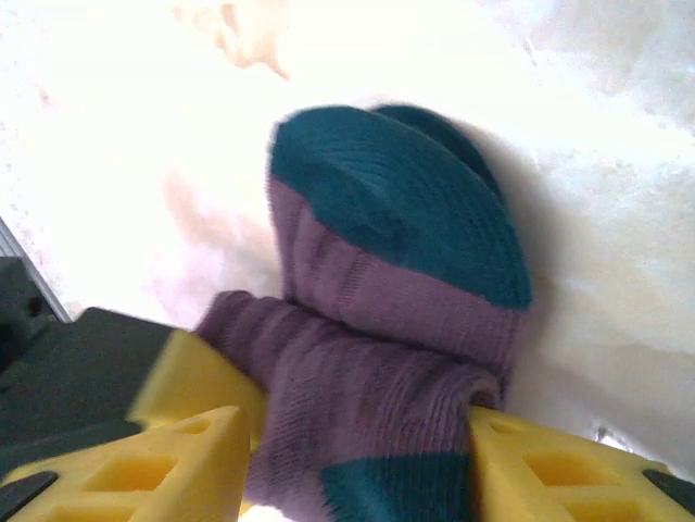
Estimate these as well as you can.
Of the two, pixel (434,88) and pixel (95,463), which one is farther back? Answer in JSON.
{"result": "pixel (434,88)"}
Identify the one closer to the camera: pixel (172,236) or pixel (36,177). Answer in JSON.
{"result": "pixel (172,236)"}
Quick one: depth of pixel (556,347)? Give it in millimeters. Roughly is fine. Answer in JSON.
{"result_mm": 99}
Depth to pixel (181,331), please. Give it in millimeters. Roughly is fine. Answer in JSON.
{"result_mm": 121}
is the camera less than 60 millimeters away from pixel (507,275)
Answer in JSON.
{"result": false}
